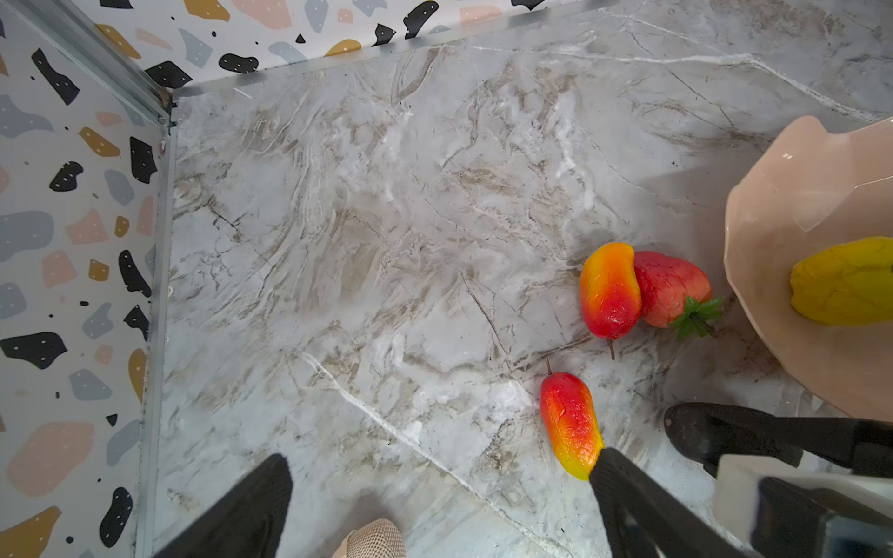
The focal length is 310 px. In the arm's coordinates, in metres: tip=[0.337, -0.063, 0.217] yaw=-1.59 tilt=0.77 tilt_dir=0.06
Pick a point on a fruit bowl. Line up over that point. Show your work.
Fruit bowl: pixel (810, 200)
Spot straight below the gripper: (458, 413)
Offset right in the image ≈ 0.328 m
Offset up in the image ≈ 0.173 m
Image right, in the arm's axes = (cos(yaw), sin(yaw)) = (cos(-1.59), sin(-1.59)) = (-0.019, -1.000)
Image up, in the arm's axes = (-sin(yaw), cos(yaw)) = (1.000, -0.019)
Move = offset right · image right + offset up · image up = 0.328 · (-0.019, -1.000) + 0.173 · (1.000, -0.019) = (0.167, -0.331) m
New position = tip + move = (0.337, -0.063) + (0.167, -0.331) = (0.504, -0.394) m
Length of the move = √(0.167² + (-0.331)²) = 0.371 m
Lined up before the move (within 0.02 m)? 0.371 ≥ 0.02, so no
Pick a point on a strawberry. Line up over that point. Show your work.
Strawberry: pixel (674, 285)
Spot straight below the gripper: (458, 413)
Offset right in the image ≈ 0.179 m
Offset up in the image ≈ 0.094 m
Image right, in the arm's axes = (cos(yaw), sin(yaw)) = (cos(-1.59), sin(-1.59)) = (-0.019, -1.000)
Image up, in the arm's axes = (-sin(yaw), cos(yaw)) = (1.000, -0.019)
Move = offset right · image right + offset up · image up = 0.179 · (-0.019, -1.000) + 0.094 · (1.000, -0.019) = (0.091, -0.181) m
New position = tip + move = (0.337, -0.063) + (0.091, -0.181) = (0.428, -0.244) m
Length of the move = √(0.091² + (-0.181)²) = 0.203 m
Lined up before the move (within 0.02 m)? 0.203 ≥ 0.02, so no
